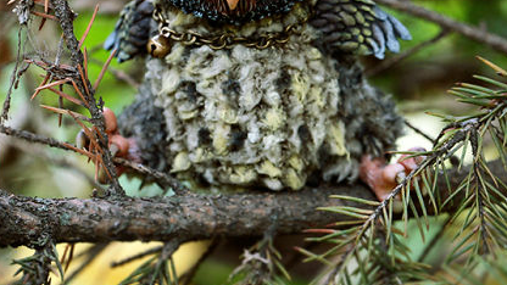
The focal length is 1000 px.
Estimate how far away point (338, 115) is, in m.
0.394
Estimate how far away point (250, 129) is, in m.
0.378
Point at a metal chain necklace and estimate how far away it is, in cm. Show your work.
Location: (212, 42)
Opposite edges: (146, 43), (290, 37)
Size in the image = sqrt((290 - 146)^2 + (43 - 37)^2) = 144 px
Actual size: about 5.5 cm
Distance = focal length * actual size / size in the image = 1000 * 5.5 / 144 = 38.2 cm
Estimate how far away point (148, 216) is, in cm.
34.0
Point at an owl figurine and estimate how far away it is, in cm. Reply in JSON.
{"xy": [248, 10], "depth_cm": 36.8}
